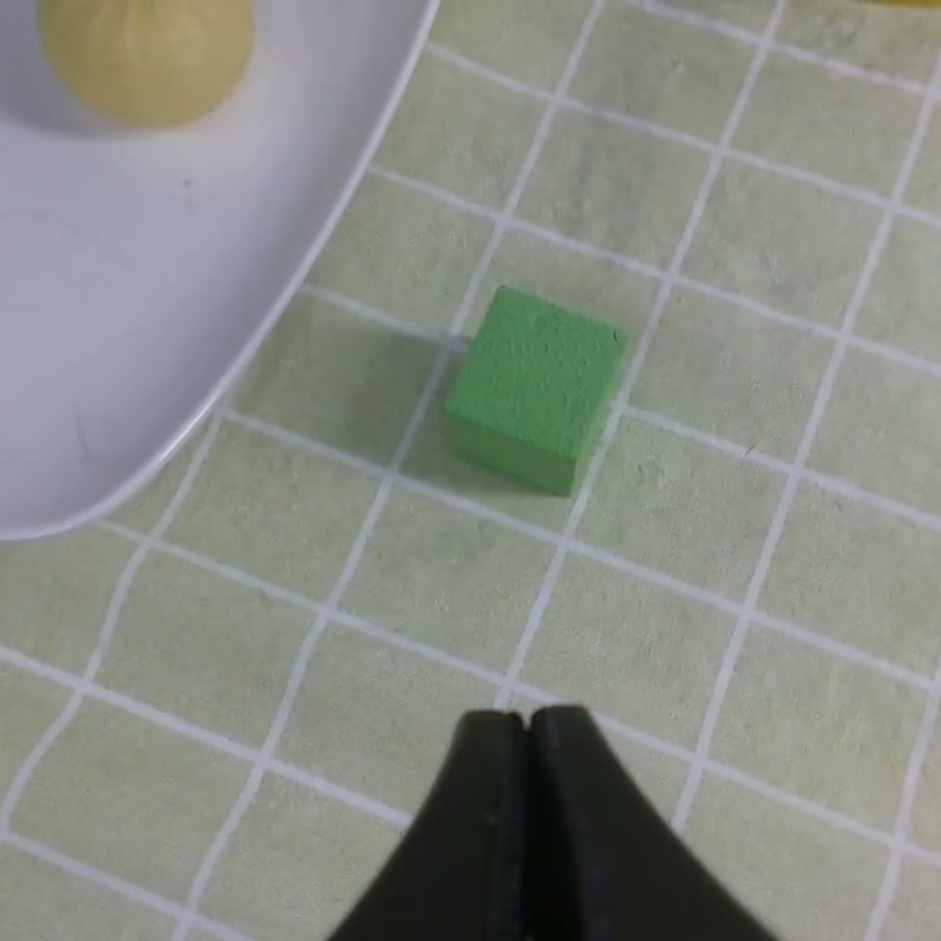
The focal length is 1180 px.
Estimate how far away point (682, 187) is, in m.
0.330
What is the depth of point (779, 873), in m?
0.276
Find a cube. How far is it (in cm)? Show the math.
Position in the image: (539, 387)
Edge pixels: (498, 473), (565, 308)
Apparent span = sqrt((565 - 498)^2 + (473 - 308)^2) = 178 px
True span ≈ 4.4 cm
Depth = focal length * true span / apparent span = 1180 * 4.4 / 178 = 29.2 cm
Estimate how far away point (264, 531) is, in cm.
30.2
